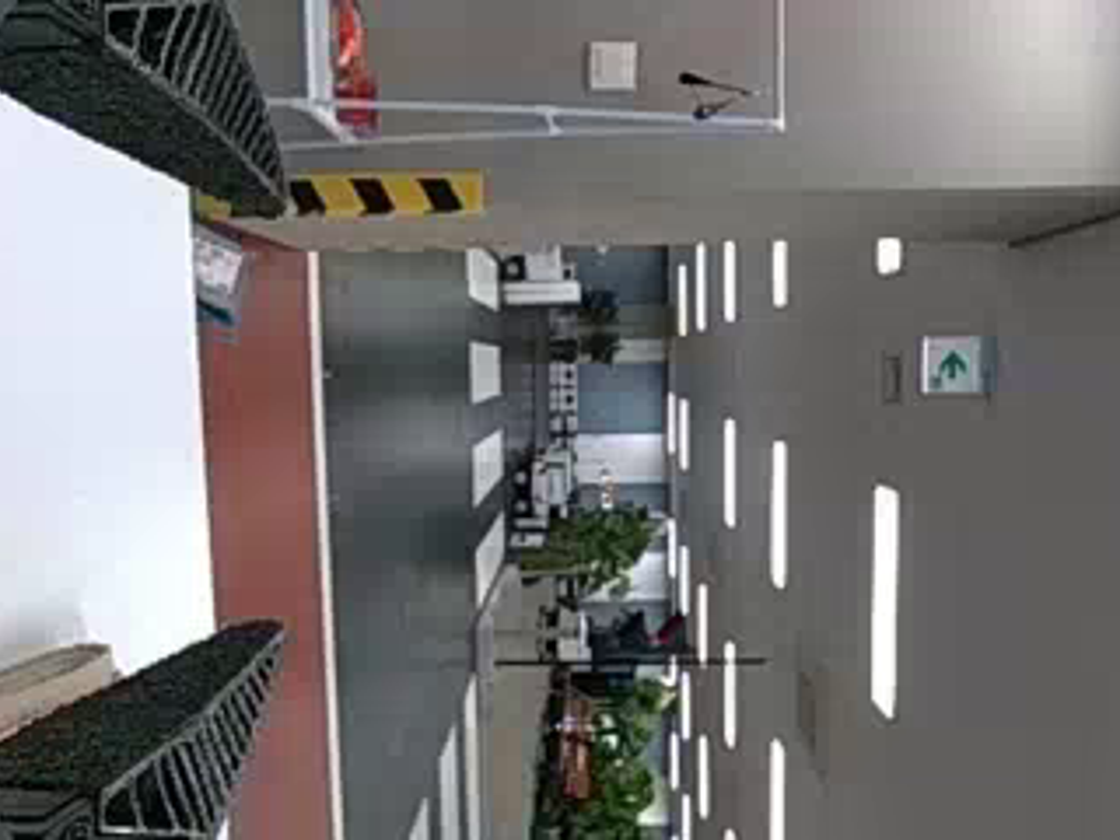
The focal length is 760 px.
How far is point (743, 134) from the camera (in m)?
2.04
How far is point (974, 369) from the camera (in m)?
2.99
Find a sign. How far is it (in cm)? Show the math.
Position in the image: (953, 355)
Edges: (922, 365), (992, 365)
Size in pixels = 992 - 922 = 70 px
Actual size ~ 27.4 cm
Distance from the camera = focal length * actual size / size in pixels = 760 * 27.4 / 70 = 297.5 cm
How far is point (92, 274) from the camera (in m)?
0.45
